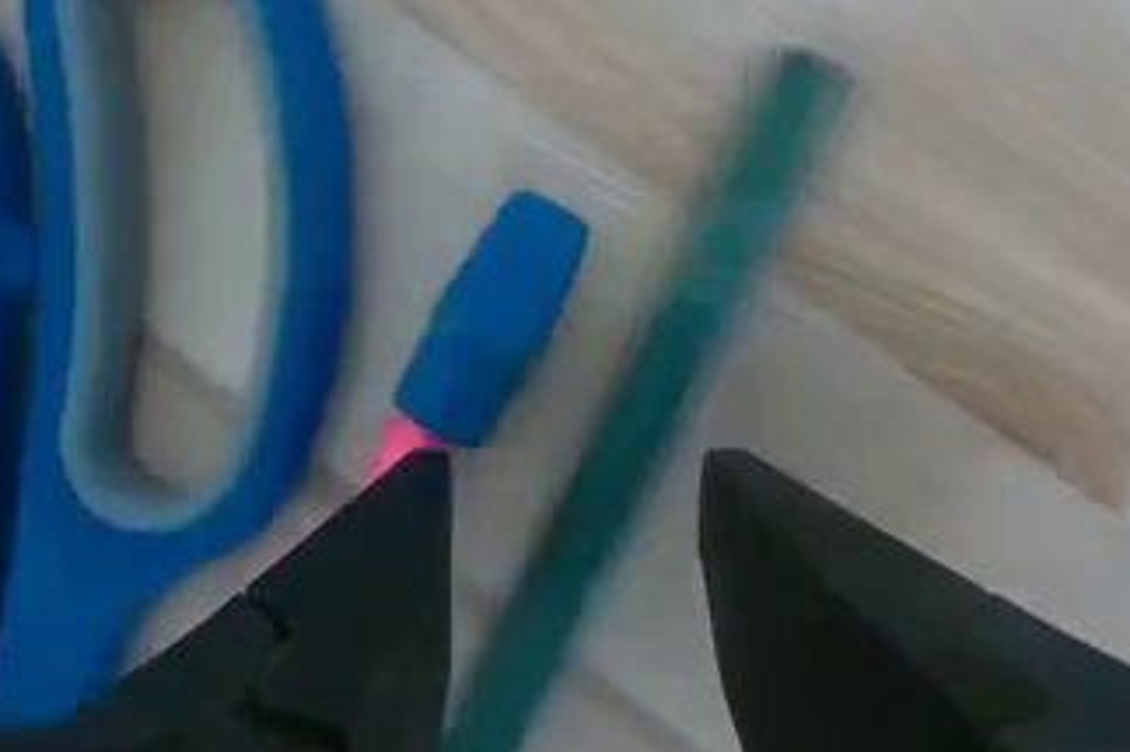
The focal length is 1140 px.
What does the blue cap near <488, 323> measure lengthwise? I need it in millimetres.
26mm
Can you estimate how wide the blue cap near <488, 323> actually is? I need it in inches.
0.4in
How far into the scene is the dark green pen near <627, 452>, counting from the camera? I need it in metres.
0.115m
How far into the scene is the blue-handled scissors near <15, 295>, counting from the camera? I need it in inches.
4.7in
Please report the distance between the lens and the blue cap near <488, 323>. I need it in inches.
4.3in
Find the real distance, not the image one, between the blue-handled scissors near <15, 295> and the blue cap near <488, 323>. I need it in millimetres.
51mm
